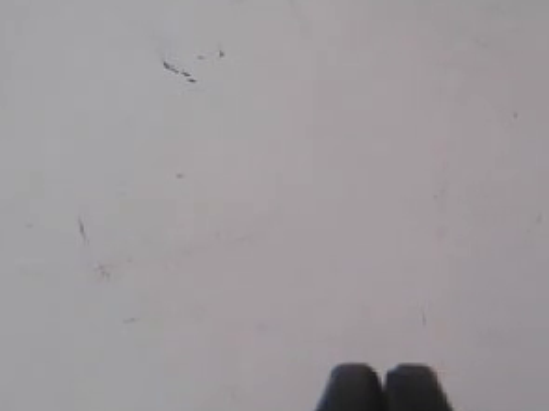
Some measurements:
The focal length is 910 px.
**Question:** Need depth of point (129, 127) from the camera. [m] Answer in JSON.
**Answer:** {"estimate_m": 0.290}

**Question:** Guess how far point (32, 224) is from the lens. [m] Answer in JSON.
**Answer:** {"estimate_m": 0.264}

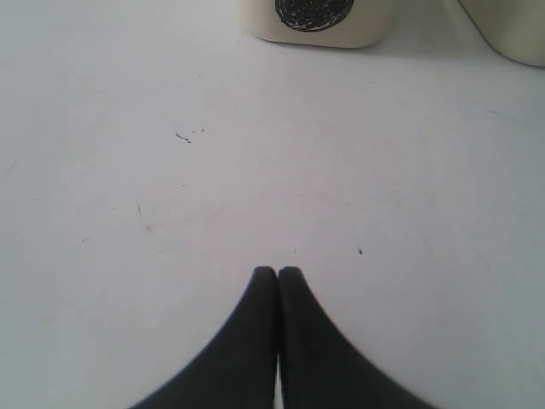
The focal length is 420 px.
**Question:** Need depth of point (32, 279) from the camera. [m] Answer in JSON.
**Answer:** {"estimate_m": 0.221}

**Question:** Guess how far point (261, 292) is from the lens. [m] Answer in JSON.
**Answer:** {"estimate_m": 0.098}

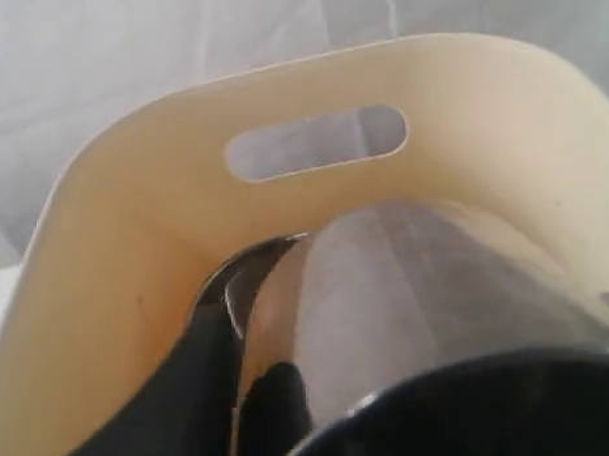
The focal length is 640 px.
**Question:** Need depth of point (113, 281) from the camera. [m] Answer in JSON.
**Answer:** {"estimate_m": 0.234}

**Question:** Guess how far point (422, 105) is from the lens. [m] Answer in JSON.
**Answer:** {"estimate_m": 0.254}

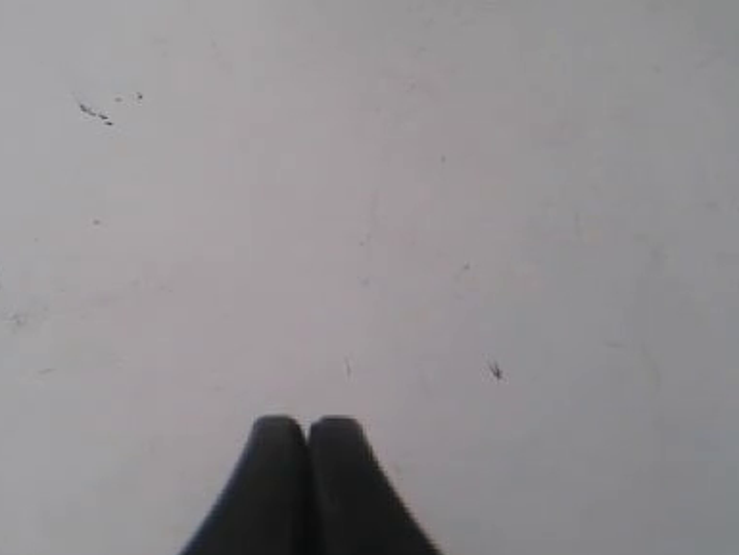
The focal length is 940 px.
**Question:** Need depth of point (354, 18) from the camera. [m] Answer in JSON.
**Answer:** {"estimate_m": 0.349}

**Question:** Guess how far point (2, 262) is from the lens. [m] Answer in JSON.
**Answer:** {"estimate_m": 0.253}

